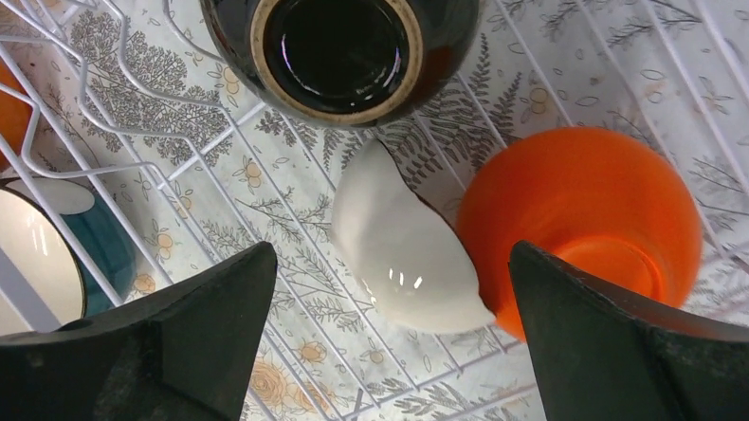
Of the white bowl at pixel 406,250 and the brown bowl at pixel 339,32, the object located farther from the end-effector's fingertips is the brown bowl.
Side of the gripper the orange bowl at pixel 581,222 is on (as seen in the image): right
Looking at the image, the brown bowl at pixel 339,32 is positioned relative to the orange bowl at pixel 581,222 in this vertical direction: up.
